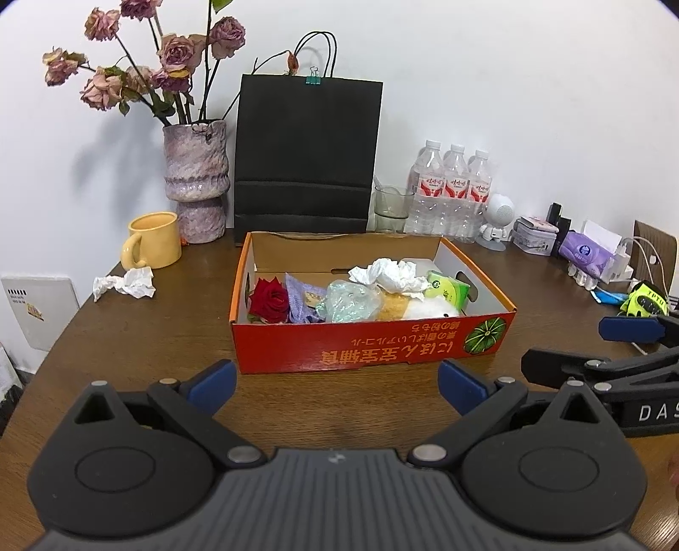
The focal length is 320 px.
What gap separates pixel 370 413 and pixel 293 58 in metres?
0.583

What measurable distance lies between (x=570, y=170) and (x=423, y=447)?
986 millimetres

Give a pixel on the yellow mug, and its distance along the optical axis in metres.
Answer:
(152, 239), 0.473 metres

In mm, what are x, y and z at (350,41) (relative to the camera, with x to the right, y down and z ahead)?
(26, -506, 517)

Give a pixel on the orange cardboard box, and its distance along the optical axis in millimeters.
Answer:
(369, 351), 333 millimeters

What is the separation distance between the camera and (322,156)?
0.541m

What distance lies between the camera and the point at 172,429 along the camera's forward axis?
72 millimetres

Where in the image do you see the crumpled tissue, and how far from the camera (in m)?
(125, 284), 0.426 m

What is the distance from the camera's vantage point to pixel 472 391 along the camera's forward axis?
10.6 centimetres

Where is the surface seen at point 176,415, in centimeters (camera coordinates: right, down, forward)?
(-4.3, 3.5, 7.1)

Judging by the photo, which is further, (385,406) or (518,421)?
(385,406)

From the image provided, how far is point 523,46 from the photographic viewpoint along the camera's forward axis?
1.694ft

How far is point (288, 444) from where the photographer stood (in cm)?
25.8

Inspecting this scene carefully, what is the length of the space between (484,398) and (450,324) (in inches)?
9.81

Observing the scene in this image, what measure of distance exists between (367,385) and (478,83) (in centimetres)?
69.2

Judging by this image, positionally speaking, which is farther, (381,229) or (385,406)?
(381,229)

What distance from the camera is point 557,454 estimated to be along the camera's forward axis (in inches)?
1.92

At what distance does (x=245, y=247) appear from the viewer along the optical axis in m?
0.429

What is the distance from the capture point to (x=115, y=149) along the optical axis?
56.2 centimetres

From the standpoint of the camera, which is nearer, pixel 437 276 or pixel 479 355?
pixel 479 355
